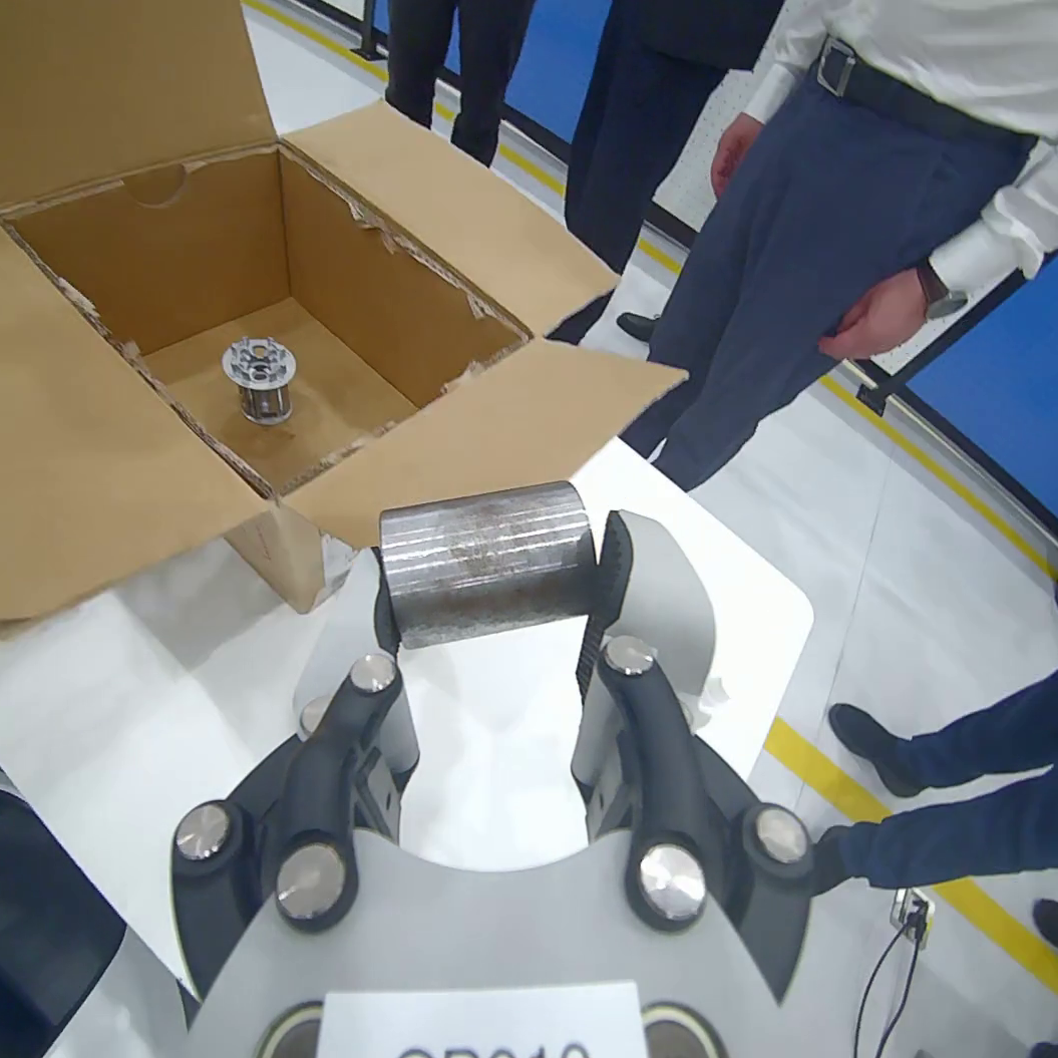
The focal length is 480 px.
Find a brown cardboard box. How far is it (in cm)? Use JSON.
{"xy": [18, 400], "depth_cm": 20.7}
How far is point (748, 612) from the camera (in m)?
0.48
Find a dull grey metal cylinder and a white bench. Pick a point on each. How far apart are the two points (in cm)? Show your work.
Dull grey metal cylinder: at (477, 563), depth ≈ 11.3 cm
White bench: at (136, 690), depth ≈ 32.0 cm
Difference across the image ≈ 27.1 cm
Depth difference = 32.0 − 11.3 = 20.7 cm
Straight-line distance = √(difference across the image² + depth difference²) = √(27.1² + 20.7²) = 34.1 cm
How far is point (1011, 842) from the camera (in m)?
0.64
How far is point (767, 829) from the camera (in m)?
0.07
